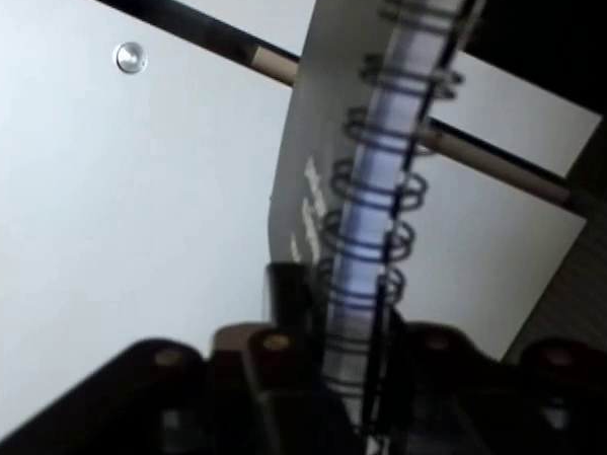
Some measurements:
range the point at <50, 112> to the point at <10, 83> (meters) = 0.09
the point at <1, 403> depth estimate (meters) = 1.42
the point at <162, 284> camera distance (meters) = 1.43
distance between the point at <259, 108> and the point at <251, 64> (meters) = 0.09
